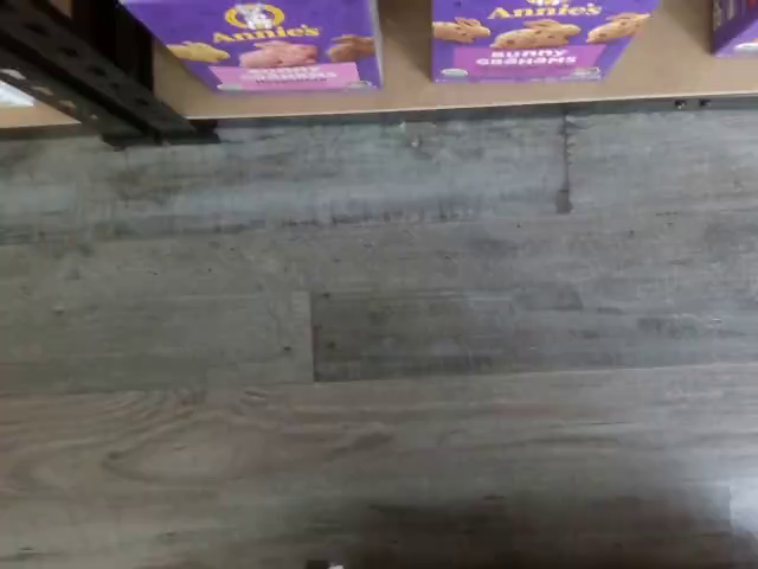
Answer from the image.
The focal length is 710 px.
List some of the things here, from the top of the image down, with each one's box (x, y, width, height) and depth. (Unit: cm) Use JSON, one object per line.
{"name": "purple cracker box", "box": [121, 0, 262, 92], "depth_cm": 46.9}
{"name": "purple cracker box", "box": [432, 0, 227, 83], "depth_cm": 49.1}
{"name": "black metal shelf", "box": [0, 0, 217, 146], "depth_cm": 46.4}

